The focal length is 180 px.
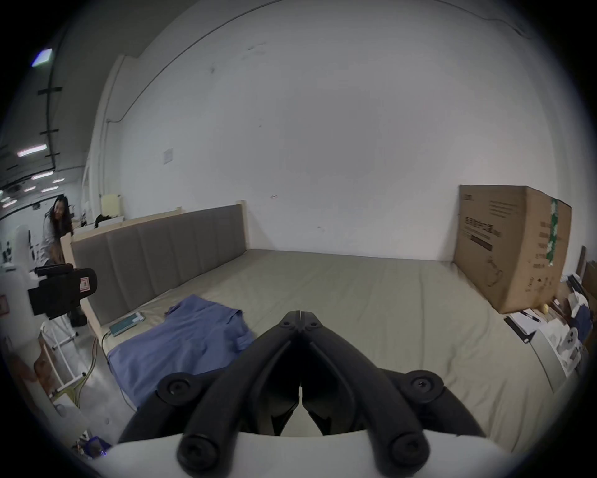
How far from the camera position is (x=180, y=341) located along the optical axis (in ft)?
1.285

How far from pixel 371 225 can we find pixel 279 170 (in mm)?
707

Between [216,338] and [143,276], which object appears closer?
[216,338]

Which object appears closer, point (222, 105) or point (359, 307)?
point (359, 307)

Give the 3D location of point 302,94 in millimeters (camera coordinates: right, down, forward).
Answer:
(26, -998, 953)

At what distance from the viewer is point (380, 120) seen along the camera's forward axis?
0.851 metres

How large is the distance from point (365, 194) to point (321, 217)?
1.056ft

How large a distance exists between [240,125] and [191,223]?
2.865ft

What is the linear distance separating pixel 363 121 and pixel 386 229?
69.6cm

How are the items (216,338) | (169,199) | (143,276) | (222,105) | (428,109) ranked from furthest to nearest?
(169,199) > (222,105) > (428,109) > (143,276) > (216,338)

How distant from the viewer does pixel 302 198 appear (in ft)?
3.792

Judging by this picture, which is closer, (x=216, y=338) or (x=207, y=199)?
(x=216, y=338)

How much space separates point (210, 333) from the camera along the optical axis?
43.1 centimetres

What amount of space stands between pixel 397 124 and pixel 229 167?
1260 mm

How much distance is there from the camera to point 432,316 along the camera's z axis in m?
0.462

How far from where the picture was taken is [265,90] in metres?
1.019

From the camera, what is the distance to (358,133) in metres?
0.924

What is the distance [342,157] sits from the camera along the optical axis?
0.998m

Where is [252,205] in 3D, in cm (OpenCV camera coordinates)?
(-34.6, -26.0, 129.8)

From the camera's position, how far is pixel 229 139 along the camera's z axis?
1221 millimetres

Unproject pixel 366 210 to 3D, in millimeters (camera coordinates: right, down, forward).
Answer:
(423, -181, 1032)

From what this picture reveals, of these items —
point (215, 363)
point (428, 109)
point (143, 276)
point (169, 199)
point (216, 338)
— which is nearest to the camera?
point (215, 363)

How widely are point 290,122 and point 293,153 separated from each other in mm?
233
